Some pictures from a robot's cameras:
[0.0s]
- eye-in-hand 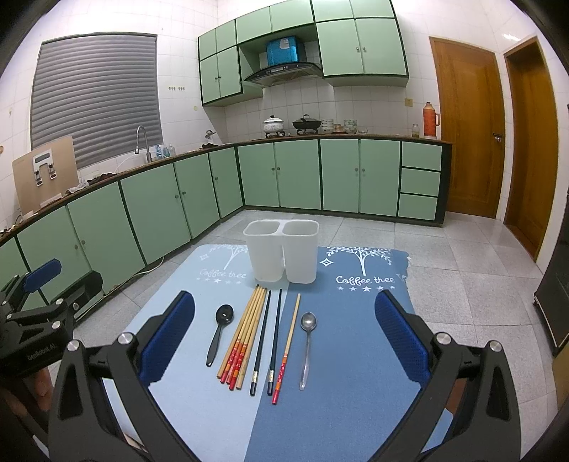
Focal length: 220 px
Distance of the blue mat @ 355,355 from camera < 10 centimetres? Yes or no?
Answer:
No.
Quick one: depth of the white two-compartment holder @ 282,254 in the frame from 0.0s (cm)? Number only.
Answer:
46.2
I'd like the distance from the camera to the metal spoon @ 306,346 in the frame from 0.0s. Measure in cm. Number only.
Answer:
32.1
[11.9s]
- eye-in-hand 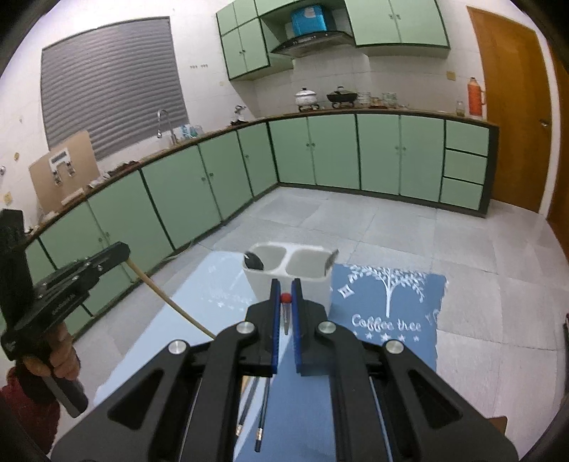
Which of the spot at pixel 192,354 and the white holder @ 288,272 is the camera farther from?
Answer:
white holder @ 288,272
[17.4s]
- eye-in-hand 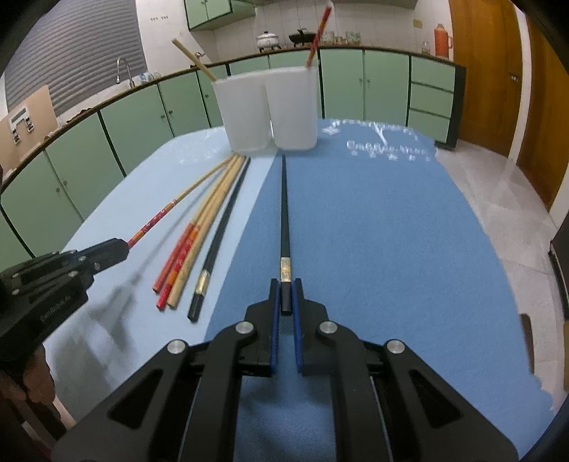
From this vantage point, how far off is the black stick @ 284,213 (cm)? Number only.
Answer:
19.2
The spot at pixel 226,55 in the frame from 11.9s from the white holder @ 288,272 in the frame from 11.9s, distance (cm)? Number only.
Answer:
273.9
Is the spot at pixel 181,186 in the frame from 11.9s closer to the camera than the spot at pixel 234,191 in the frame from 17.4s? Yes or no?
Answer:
No.
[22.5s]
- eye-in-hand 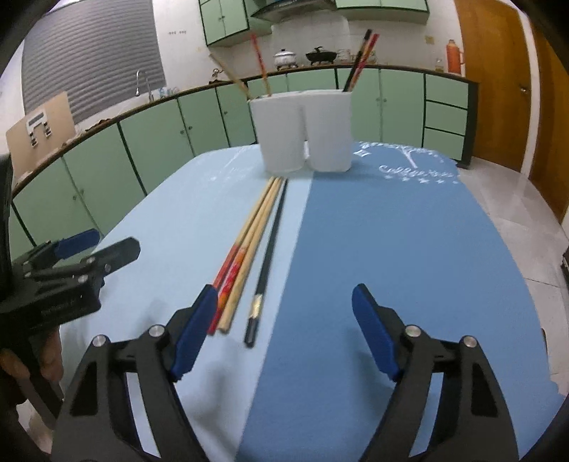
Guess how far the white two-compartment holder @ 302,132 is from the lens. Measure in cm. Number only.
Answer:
29.8
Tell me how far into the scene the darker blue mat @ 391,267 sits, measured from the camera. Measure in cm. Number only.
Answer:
16.7
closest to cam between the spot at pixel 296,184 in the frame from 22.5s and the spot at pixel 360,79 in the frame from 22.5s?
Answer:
spot at pixel 296,184 in the frame from 22.5s
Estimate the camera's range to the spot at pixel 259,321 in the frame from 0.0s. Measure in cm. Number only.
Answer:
37.9
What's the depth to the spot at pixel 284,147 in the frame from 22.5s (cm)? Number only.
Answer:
31.2
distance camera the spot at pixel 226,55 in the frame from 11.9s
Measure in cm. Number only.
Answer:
187.3
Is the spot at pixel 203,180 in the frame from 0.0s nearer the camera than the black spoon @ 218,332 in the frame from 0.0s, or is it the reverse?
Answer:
black spoon @ 218,332 in the frame from 0.0s
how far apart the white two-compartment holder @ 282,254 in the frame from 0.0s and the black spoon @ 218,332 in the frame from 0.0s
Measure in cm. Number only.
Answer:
20.8
